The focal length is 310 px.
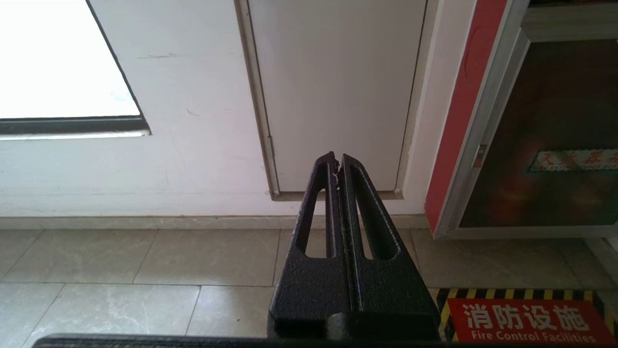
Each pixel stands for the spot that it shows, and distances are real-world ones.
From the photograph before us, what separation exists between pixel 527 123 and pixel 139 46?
3.819 feet

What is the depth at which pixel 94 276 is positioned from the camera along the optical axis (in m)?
1.38

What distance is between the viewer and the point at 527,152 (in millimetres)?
927

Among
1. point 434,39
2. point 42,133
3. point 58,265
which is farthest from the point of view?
point 58,265

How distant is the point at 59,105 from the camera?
1207 mm

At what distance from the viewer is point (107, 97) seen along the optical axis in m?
1.17

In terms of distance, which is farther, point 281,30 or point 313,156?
point 313,156

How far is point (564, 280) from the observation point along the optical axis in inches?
47.23

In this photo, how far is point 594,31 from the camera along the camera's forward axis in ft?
2.29

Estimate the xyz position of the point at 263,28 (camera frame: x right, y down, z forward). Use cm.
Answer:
(-13.7, -43.8, 93.7)

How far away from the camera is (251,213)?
57.13 inches

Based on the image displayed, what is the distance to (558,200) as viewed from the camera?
1.06m

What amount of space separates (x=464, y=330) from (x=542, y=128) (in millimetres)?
733

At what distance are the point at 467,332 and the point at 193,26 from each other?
1.36 m

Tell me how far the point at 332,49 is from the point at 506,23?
0.46 m

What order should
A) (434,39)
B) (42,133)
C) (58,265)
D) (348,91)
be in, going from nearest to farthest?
(434,39) → (348,91) → (42,133) → (58,265)

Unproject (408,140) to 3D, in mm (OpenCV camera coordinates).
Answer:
(375, -128, 1181)

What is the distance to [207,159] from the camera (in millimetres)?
1244

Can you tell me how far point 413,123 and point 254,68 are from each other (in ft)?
1.94

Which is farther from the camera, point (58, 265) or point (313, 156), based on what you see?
point (58, 265)

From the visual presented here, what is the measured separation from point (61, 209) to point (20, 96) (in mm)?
564

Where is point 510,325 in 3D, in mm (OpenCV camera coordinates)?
(719, 541, 1098)
